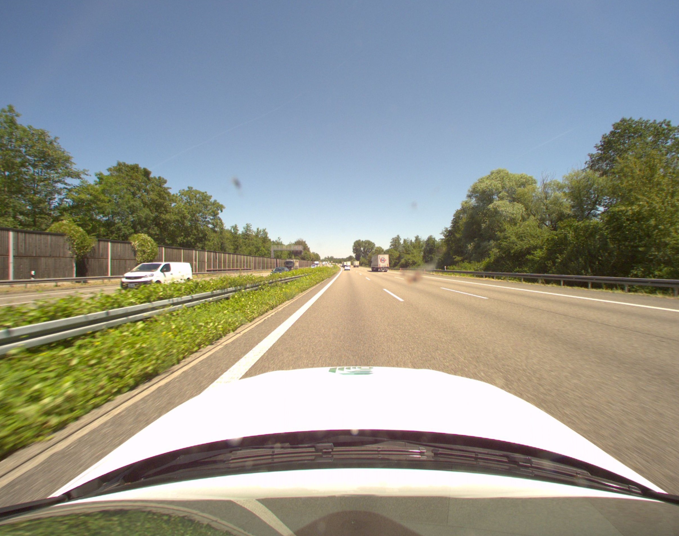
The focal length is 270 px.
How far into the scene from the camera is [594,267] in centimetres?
1727

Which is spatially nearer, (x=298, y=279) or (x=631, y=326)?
(x=631, y=326)

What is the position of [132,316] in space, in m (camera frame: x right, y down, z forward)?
(-3.95, 0.92, 5.38)

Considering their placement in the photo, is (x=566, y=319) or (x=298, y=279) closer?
(x=566, y=319)

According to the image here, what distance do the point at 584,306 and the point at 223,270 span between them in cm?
5371

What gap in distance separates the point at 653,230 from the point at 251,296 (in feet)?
69.6

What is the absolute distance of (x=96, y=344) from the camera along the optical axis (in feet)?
14.2

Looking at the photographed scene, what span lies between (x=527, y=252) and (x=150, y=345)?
30.1 m

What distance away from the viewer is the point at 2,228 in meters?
19.8

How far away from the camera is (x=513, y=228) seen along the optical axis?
2892 cm

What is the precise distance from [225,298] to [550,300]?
12.3 m

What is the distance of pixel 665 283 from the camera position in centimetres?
1112

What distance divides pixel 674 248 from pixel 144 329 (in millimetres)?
23421

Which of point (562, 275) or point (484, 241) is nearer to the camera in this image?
point (562, 275)

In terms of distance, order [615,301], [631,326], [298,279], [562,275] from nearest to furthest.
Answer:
1. [631,326]
2. [615,301]
3. [562,275]
4. [298,279]

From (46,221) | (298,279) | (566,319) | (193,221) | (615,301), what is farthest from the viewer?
(193,221)

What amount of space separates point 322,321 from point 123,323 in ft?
14.1

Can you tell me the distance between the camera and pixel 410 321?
7.24 meters

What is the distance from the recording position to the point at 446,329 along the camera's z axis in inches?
247

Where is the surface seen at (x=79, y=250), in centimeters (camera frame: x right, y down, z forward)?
(-2232, -146, 2421)

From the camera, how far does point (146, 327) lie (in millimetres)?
5411

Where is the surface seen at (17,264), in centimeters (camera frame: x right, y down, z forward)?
(-2347, -26, 2072)

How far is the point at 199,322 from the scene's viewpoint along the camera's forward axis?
20.8ft
